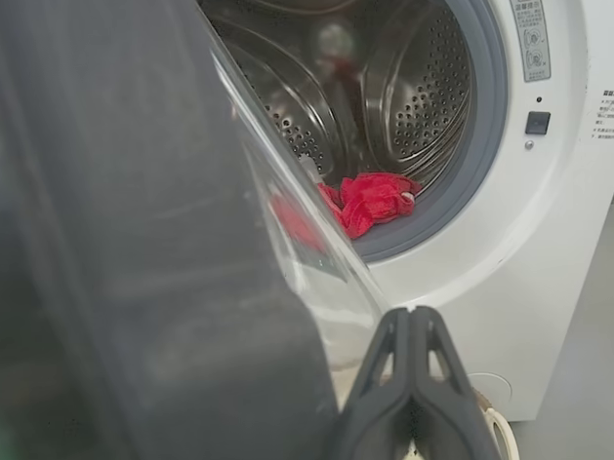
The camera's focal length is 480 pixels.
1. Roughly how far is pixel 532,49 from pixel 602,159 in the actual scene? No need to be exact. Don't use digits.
One hundred twenty-seven millimetres
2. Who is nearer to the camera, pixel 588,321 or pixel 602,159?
Pixel 602,159
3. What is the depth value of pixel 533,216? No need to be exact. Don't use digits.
Four hundred forty-nine millimetres
